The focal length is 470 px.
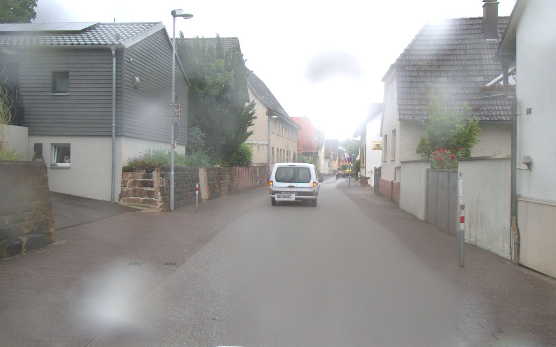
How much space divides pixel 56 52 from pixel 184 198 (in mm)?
6373

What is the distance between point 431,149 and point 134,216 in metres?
10.7

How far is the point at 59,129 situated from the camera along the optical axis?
51.9ft

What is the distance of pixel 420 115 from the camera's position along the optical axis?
62.4ft

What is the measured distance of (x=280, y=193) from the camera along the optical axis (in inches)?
638

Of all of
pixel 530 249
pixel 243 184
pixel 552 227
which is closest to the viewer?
pixel 552 227

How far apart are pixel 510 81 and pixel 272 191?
9419 millimetres

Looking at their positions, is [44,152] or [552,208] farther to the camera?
[44,152]

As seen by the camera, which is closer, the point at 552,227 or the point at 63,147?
the point at 552,227

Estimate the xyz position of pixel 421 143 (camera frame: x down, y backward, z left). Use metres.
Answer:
(-1.11, -18.05, -5.52)

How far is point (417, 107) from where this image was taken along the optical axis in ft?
64.1

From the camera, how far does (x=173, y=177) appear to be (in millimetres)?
15374

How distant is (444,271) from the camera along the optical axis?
7205mm

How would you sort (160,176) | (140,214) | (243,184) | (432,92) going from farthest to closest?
(243,184) → (432,92) → (160,176) → (140,214)

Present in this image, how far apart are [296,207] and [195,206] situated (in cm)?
388

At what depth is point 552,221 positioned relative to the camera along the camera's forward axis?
21.4 feet

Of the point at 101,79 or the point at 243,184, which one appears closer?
the point at 101,79

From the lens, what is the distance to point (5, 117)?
8.61m

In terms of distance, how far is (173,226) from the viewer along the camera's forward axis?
39.4ft

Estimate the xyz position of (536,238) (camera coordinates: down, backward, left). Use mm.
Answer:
(929, -6960, -3845)

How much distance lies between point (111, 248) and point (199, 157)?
13583 millimetres

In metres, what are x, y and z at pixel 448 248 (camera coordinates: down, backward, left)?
(1.44, -9.37, -3.41)

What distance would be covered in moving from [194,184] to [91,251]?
10.6m
